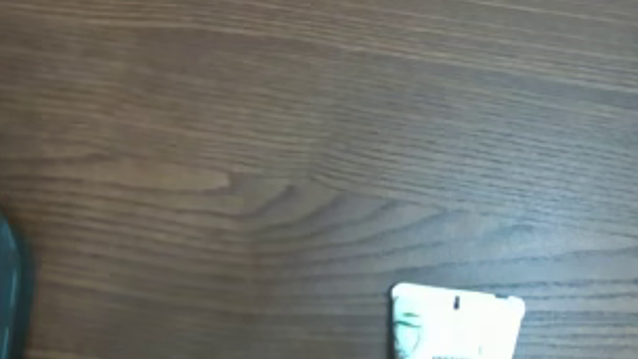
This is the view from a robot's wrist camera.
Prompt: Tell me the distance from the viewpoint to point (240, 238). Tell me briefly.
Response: In this image, the depth of point (240, 238) is roughly 42.0 centimetres.

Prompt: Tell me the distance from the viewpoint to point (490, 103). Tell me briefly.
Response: In this image, the depth of point (490, 103) is roughly 42.1 centimetres.

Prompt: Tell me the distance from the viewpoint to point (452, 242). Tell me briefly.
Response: In this image, the depth of point (452, 242) is roughly 40.8 centimetres.

